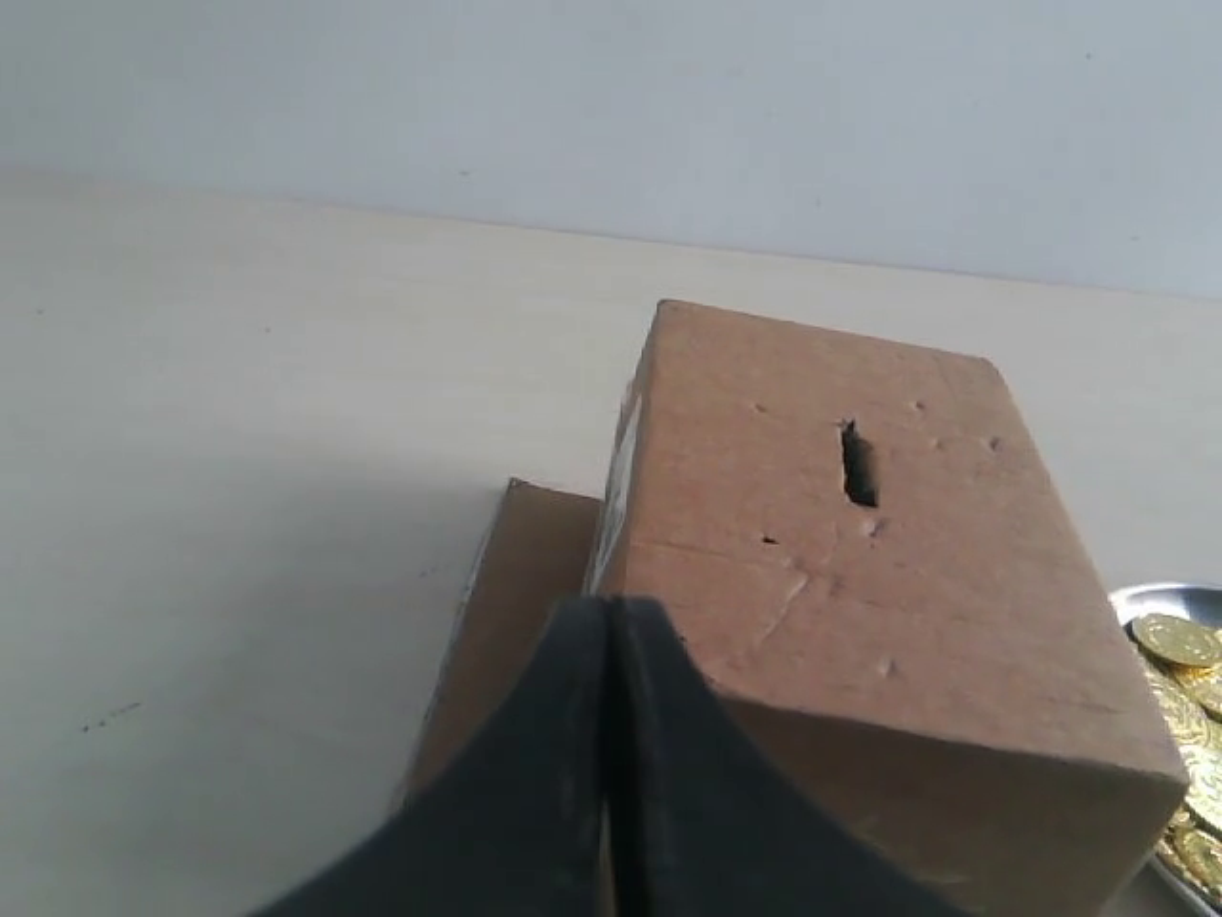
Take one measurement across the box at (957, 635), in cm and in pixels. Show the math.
Physical size ≈ 20.5 cm
Edges: (647, 341), (1161, 829)
Size in pixels = √((1161 − 647)² + (829 − 341)²) = 709 px
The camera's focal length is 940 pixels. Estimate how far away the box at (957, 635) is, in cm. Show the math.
Distance from the camera = focal length × physical size / size in pixels = 940 × 20.5 / 709 = 27.2 cm
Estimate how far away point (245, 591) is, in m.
0.357
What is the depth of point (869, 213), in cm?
68.5
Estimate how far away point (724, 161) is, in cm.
65.7
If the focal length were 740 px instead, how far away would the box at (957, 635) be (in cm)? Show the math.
Distance from the camera = focal length × physical size / size in pixels = 740 × 20.5 / 709 = 21.4 cm
